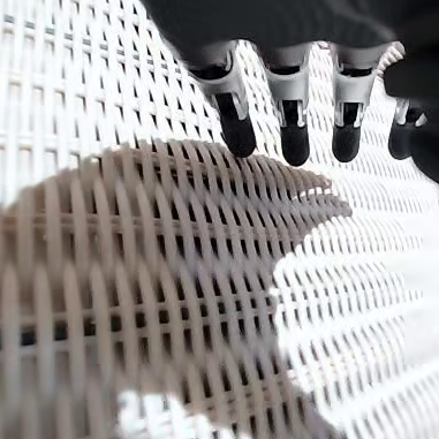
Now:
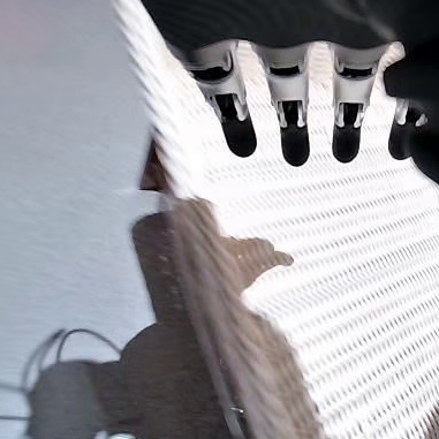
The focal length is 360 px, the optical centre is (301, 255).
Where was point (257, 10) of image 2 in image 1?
on the gripper
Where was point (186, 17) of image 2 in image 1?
on the gripper
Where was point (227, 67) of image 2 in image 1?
on the gripper
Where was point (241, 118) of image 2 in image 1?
on the gripper
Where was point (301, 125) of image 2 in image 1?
on the gripper
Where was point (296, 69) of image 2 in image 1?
on the gripper
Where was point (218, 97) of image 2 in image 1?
on the gripper
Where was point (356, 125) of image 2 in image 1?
on the gripper
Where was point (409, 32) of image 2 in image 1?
on the gripper
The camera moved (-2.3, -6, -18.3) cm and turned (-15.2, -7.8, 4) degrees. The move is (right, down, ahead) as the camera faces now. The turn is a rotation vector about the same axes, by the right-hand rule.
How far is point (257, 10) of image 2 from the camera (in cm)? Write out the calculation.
In image 1: it moves with the camera, so can't triangulate
Estimated depth ≈ 7.2 cm
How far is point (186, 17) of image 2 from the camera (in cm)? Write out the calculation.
In image 1: it moves with the camera, so can't triangulate
Estimated depth ≈ 7.7 cm
